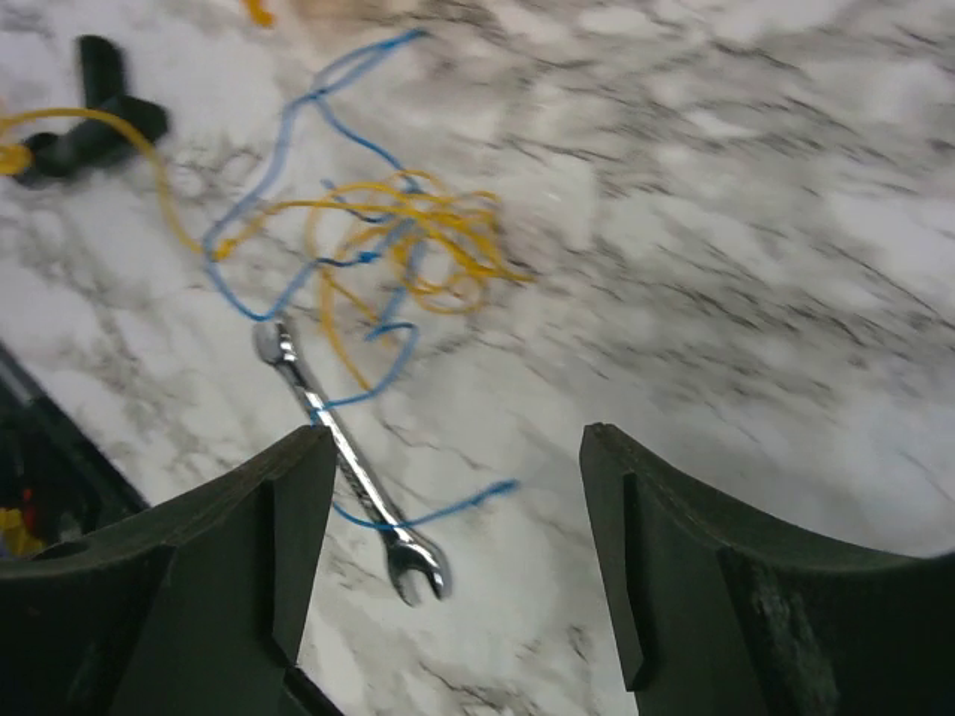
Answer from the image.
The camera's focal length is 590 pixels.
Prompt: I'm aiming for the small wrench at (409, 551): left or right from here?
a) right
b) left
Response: b)

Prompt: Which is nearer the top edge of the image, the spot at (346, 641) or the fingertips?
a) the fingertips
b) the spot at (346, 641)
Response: a)

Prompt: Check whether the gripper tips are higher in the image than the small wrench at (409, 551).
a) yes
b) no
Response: a)

